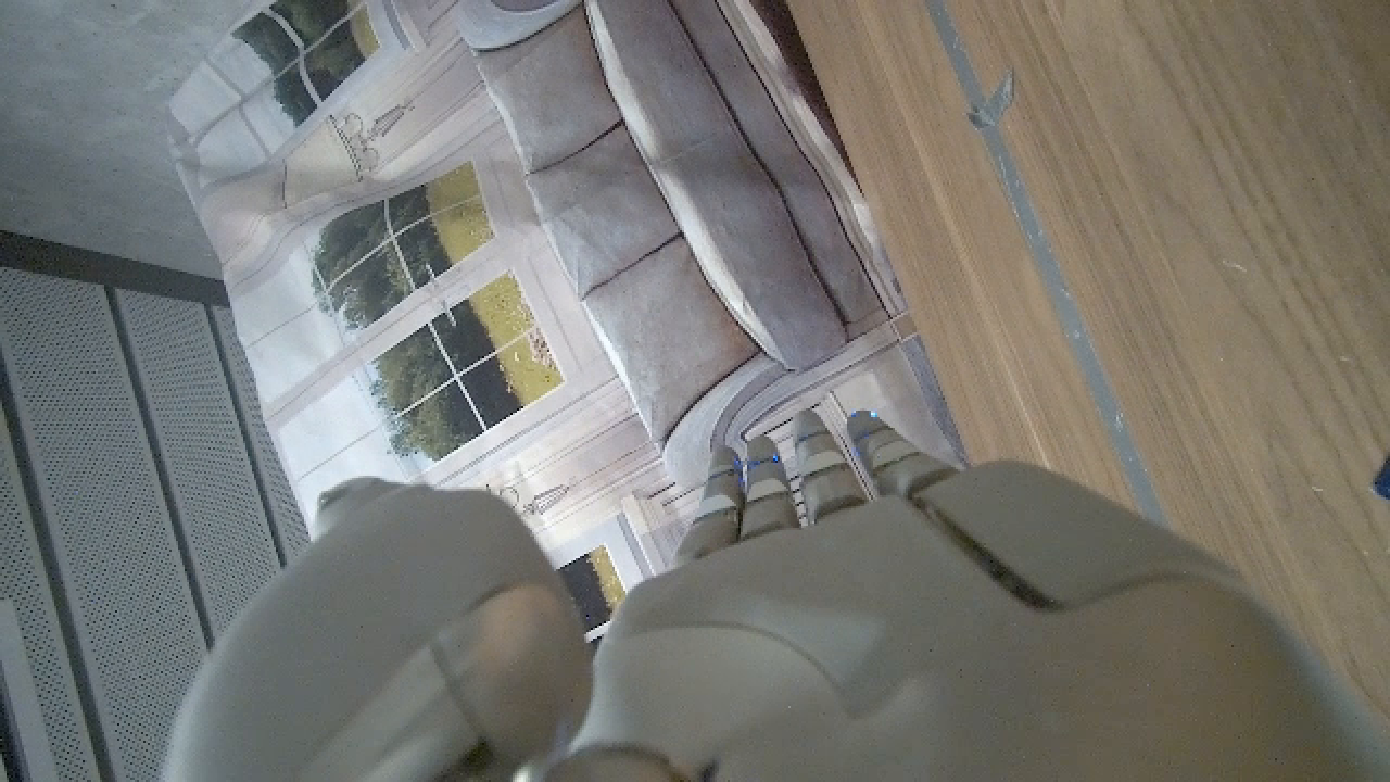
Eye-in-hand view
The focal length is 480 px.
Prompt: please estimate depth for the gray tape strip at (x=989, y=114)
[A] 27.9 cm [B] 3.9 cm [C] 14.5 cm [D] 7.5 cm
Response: [A]

